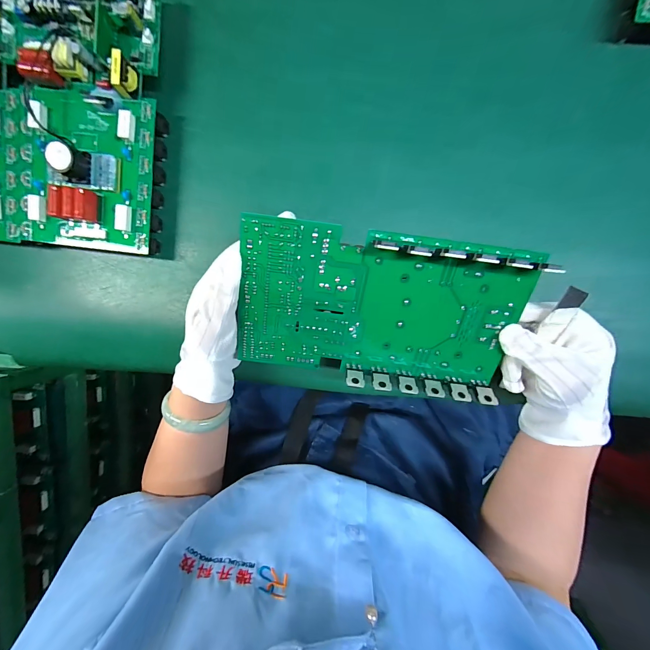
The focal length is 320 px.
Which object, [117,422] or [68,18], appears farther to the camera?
[117,422]

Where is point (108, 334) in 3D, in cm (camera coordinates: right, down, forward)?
(-24.4, 1.1, 34.1)

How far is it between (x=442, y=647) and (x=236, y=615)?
0.15m

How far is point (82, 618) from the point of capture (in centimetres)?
18.8

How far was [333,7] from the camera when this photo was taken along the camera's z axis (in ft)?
1.04

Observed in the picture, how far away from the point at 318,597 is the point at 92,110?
45.3 centimetres

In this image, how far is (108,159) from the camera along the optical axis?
288mm

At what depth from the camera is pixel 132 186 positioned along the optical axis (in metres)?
0.29

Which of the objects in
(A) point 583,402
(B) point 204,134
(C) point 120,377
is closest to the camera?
(A) point 583,402

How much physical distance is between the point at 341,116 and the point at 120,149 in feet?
0.69

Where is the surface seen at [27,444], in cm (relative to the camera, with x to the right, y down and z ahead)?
(-43.3, 17.5, 42.4)

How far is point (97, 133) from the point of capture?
0.954 feet

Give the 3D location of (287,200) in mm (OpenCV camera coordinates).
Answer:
(-40, -124, 328)

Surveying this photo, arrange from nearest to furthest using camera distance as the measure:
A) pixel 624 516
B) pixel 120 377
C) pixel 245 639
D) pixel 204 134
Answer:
1. pixel 245 639
2. pixel 204 134
3. pixel 120 377
4. pixel 624 516

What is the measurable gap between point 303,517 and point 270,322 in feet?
0.59

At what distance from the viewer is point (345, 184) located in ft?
1.08

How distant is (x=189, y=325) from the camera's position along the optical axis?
0.856ft

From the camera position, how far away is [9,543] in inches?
13.58

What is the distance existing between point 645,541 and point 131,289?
5.665 feet

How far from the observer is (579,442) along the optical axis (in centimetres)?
29.2

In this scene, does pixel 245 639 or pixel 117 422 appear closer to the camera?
pixel 245 639

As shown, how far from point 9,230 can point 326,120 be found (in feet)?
1.06

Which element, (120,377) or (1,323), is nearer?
(1,323)
